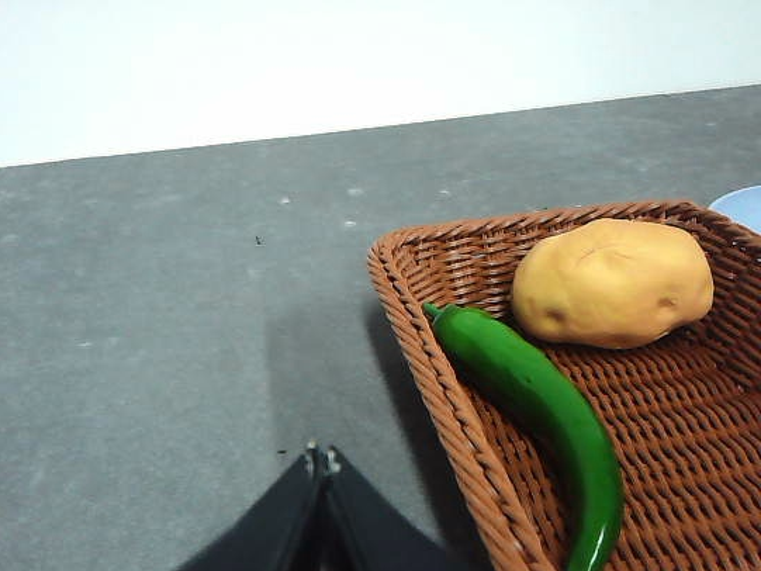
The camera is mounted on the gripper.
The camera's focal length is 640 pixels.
how wide is the potato at (609, 281), more than 4 cm? True or false?
True.

At what distance from the camera does the green vegetable at (515, 376) appear? Tell me briefly.
Around 27.7 cm.

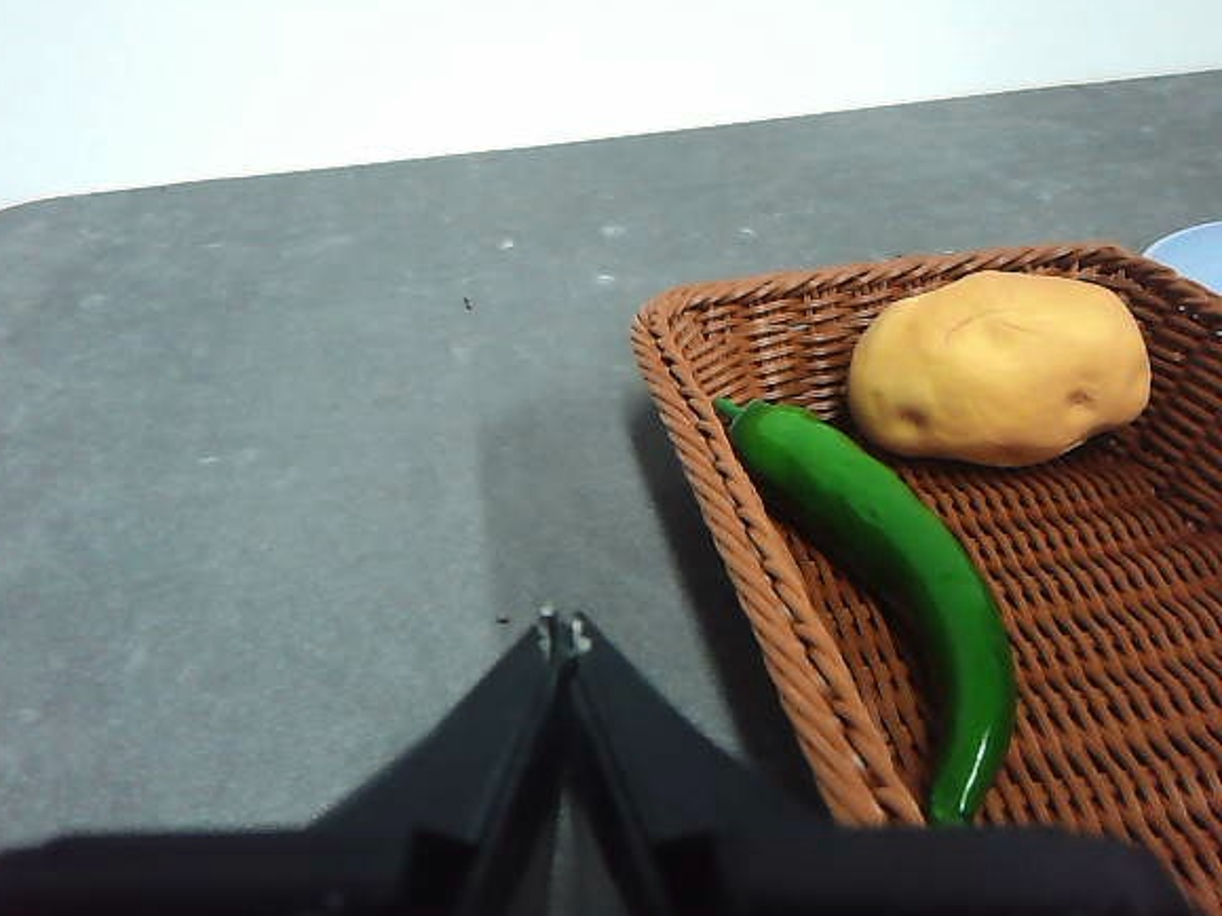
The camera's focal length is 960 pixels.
At what distance from the camera does the wicker basket at (1098, 543) appear? Tell me briefly.
Around 29.9 cm.

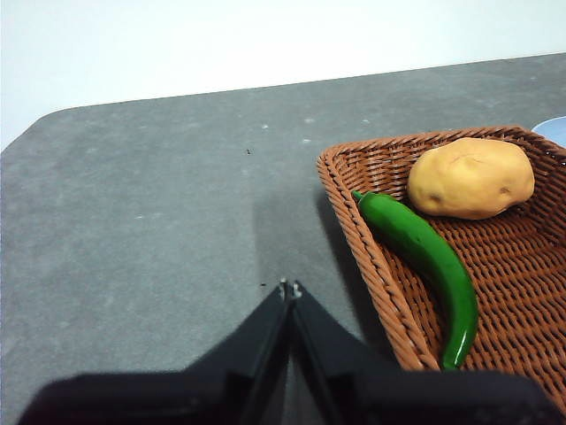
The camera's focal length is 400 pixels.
At what distance from the camera does the potato at (470, 177) appear? Tell me briefly.
Around 29.9 cm.

